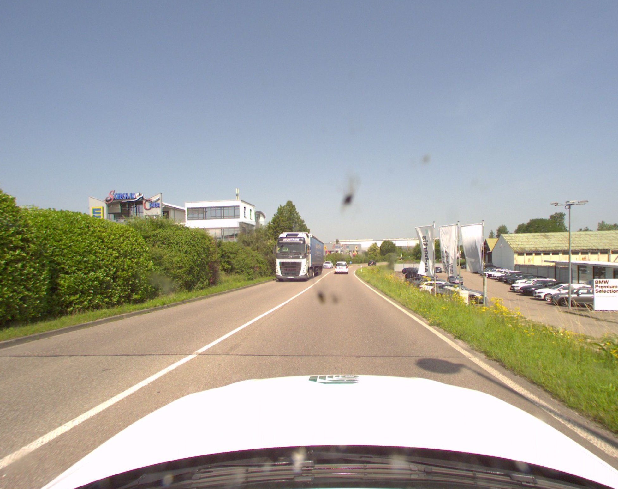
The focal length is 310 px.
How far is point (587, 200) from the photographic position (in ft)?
65.5

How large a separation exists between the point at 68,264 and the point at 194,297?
4.95 meters

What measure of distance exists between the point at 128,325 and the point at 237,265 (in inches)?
557

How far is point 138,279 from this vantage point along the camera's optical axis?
11057 mm

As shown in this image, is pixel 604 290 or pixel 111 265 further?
pixel 604 290

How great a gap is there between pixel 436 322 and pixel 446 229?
16091mm

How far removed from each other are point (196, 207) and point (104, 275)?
5706 centimetres

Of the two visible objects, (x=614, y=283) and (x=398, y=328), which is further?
(x=614, y=283)

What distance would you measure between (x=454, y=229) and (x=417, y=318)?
1507cm

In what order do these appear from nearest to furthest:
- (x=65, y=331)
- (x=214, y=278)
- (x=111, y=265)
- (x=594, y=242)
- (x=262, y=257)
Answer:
(x=65, y=331), (x=111, y=265), (x=214, y=278), (x=262, y=257), (x=594, y=242)

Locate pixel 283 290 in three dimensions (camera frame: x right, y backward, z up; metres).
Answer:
(-1.35, -16.76, -2.52)

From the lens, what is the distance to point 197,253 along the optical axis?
15.3 m

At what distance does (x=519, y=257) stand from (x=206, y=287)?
57.4 meters

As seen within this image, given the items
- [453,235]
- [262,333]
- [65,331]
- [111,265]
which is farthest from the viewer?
[453,235]

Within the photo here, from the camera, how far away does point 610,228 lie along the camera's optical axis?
56065mm

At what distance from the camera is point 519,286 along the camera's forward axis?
30.6 metres

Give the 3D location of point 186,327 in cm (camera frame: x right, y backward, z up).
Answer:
(-298, -765, -202)

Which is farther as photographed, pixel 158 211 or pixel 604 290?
pixel 158 211

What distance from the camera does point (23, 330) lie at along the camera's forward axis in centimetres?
752

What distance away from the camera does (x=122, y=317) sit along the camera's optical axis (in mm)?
9140

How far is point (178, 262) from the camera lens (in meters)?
13.9

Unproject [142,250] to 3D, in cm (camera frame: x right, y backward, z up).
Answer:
(-607, -1172, -26)

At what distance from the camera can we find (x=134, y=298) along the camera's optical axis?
10.8 metres
